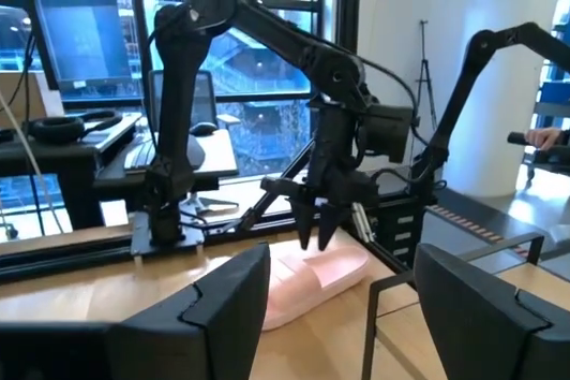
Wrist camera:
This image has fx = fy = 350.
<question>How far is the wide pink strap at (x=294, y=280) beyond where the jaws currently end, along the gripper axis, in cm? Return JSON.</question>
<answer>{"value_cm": 31.9}</answer>
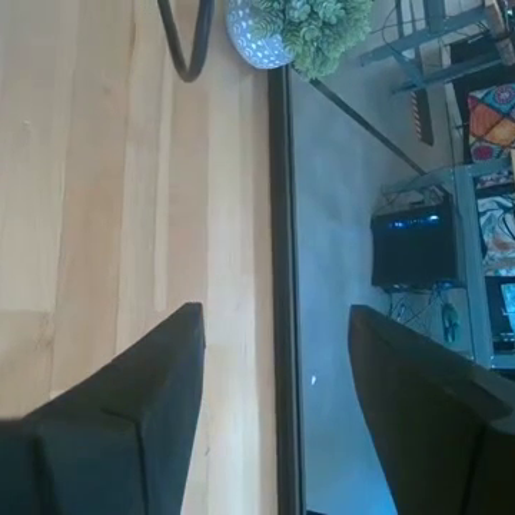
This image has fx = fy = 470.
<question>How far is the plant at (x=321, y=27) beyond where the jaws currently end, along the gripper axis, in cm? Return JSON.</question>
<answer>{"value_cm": 37.5}</answer>
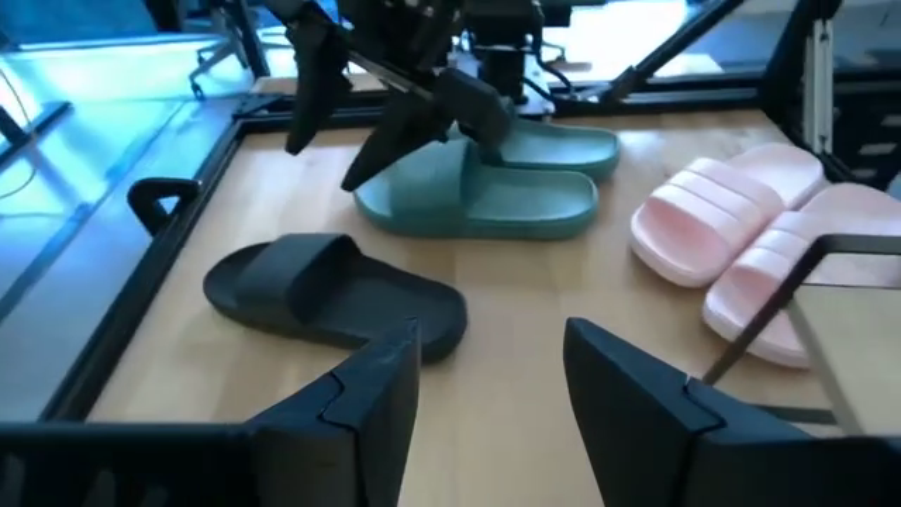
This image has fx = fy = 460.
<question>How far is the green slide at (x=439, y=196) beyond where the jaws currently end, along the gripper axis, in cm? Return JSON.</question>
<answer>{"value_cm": 34.4}</answer>
